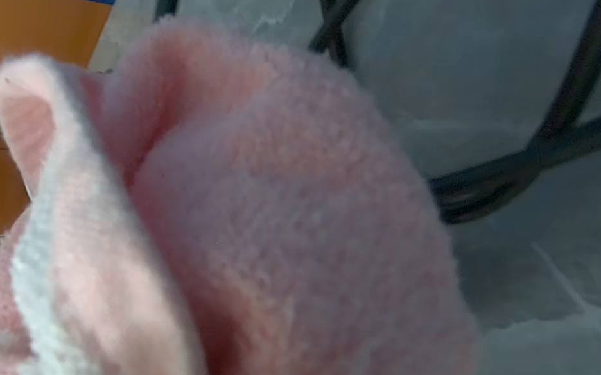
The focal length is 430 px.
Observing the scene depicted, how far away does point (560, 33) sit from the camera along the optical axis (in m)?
0.158

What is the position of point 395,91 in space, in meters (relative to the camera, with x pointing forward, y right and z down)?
(0.192, 0.034, -0.035)

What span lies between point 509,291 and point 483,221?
0.88 inches

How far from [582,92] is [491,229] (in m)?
0.047

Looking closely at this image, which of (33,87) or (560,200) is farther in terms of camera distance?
(560,200)

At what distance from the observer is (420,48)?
0.186m

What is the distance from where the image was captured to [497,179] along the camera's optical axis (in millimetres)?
148

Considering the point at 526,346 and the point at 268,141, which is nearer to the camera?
the point at 268,141

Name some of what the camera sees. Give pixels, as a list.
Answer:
- pink cloth [235,297]

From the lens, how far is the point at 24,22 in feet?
1.280

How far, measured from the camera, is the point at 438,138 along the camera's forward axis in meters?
0.181

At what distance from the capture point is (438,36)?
182 millimetres

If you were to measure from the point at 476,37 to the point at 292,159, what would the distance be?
0.432ft

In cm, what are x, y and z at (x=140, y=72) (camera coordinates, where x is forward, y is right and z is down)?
(6.8, -2.6, -1.8)

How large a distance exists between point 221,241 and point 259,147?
15 mm

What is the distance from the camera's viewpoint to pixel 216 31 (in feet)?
0.249

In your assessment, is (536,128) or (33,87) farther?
(536,128)

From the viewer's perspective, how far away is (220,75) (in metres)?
0.072
